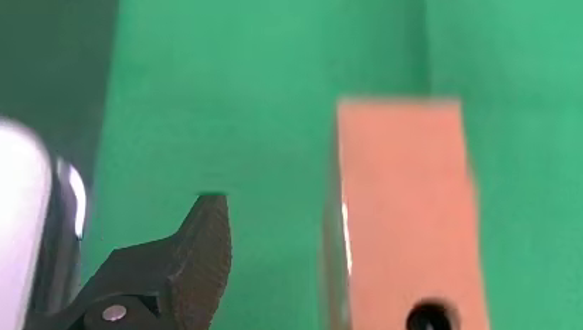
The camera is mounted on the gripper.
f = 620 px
Relative to the camera, the spot at x=301, y=169 sits at a depth of 51 centimetres.
The scene depth at the spot at x=102, y=87 is 57 centimetres.
The actual distance between the spot at x=128, y=77 and the spot at x=274, y=196 is close to 17 centimetres.
The z-distance from the camera to the spot at x=274, y=196 is 51 centimetres.
